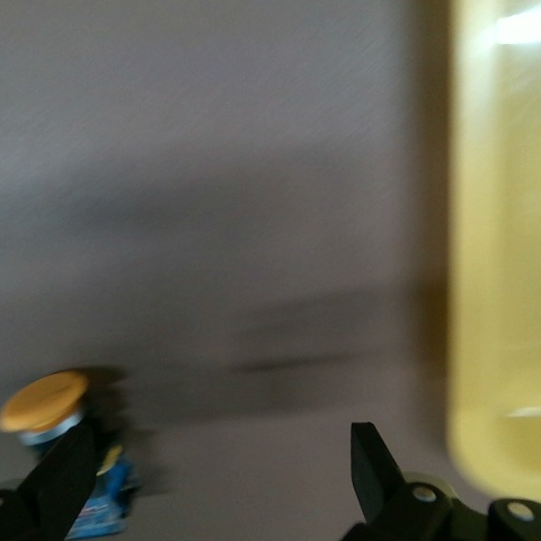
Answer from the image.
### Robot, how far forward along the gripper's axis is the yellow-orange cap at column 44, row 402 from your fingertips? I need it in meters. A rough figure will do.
0.04 meters.

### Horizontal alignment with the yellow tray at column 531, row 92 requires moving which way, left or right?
Right for the yellow tray at column 531, row 92.

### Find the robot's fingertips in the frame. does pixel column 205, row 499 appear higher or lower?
Pixel column 205, row 499 is lower in the frame.

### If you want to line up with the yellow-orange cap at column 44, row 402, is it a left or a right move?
Left, as far as I can tell.

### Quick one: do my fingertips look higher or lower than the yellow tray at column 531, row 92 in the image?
The fingertips are lower in the image.

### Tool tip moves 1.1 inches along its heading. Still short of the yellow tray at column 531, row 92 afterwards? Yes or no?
no

